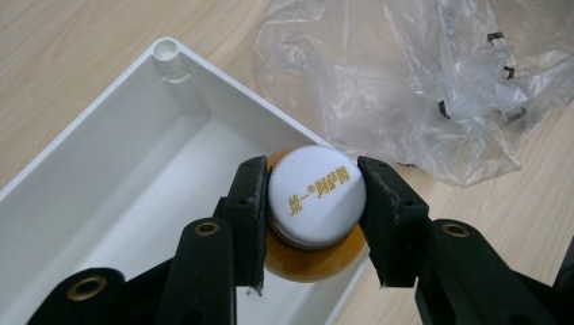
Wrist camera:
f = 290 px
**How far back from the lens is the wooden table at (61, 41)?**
28.9 centimetres

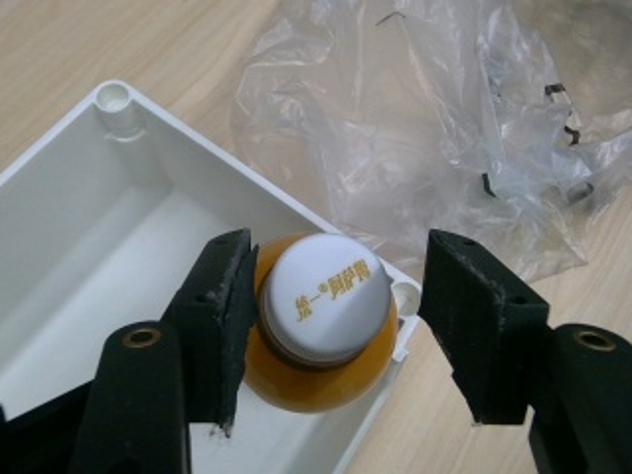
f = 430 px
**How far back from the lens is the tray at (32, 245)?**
22.4 centimetres

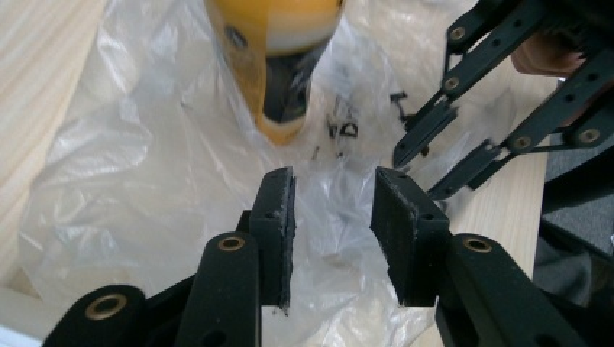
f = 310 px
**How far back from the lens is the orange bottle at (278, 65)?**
13.8 centimetres

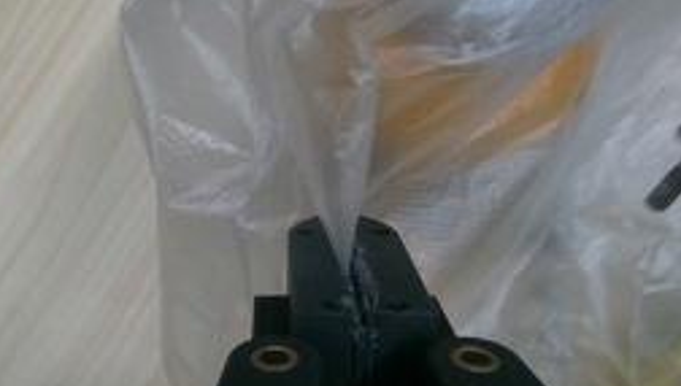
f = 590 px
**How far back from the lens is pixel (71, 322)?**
22.7 centimetres

